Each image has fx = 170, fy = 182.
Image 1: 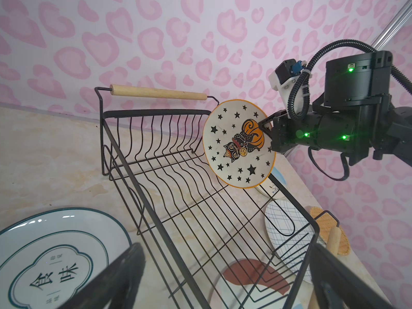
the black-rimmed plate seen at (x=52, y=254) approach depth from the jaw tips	12.3 centimetres
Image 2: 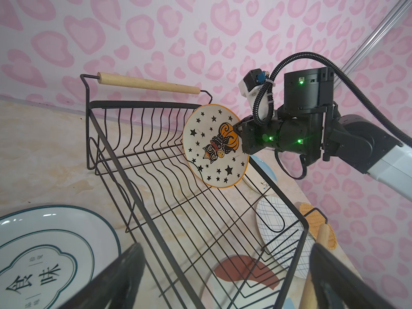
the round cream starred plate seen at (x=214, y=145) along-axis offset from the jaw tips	37.7 centimetres
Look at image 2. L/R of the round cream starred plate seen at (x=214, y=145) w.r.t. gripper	left
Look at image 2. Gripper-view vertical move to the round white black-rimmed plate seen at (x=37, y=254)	down
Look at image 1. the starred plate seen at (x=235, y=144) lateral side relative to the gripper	right
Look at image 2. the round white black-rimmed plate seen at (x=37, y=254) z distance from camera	26.3 centimetres
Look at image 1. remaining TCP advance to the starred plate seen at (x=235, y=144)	36.5 centimetres
